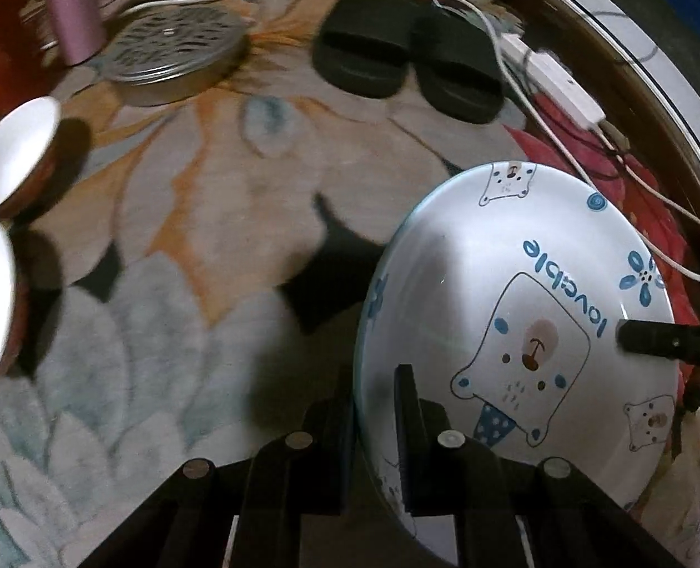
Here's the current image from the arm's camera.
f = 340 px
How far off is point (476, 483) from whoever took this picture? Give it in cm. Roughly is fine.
It's about 6 cm away.
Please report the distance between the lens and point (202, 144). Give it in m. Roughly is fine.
Maybe 0.23 m.
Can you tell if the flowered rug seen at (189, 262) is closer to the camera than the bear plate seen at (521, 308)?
Nope
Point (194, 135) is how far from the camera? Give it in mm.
Close to 229 mm.
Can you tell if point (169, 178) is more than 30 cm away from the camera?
Nope
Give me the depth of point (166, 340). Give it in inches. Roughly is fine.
Point (166, 340) sits about 7 in away.
